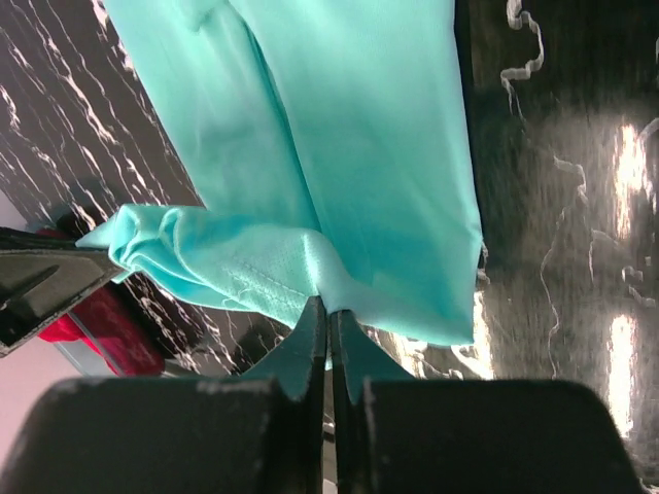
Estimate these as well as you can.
Prompt: From the spot at (615,324), how far is the spot at (223,99)? Give it in centimetres. No need to be exact.
Response: 26cm

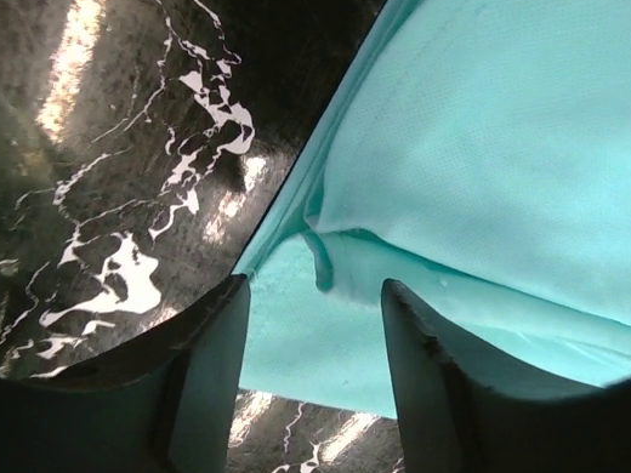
Prompt: From the spot at (17,181), how far is the spot at (73,147)? Give it in centimetres. No need to be exact.
Response: 2cm

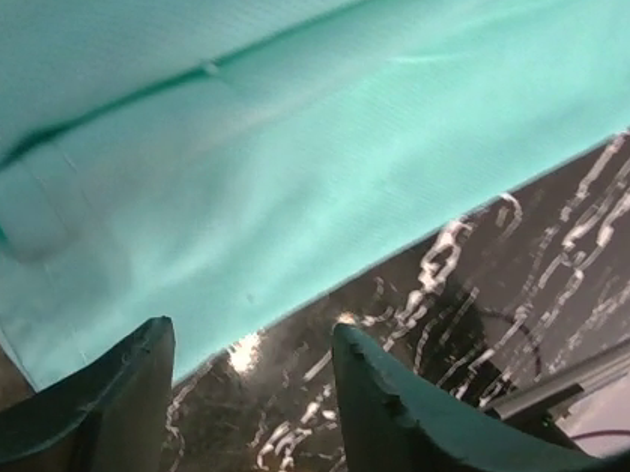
Prompt: From the spot at (95,444), how far is the spot at (318,373)? Give it in centimetres. No need to be exact.
Response: 19cm

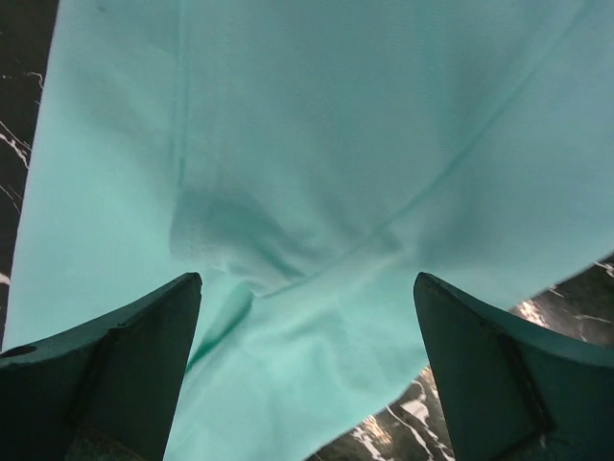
Prompt: From the spot at (502,116), how far is the spot at (244,299)? Give it in centimetres. No need to be exact.
Response: 15cm

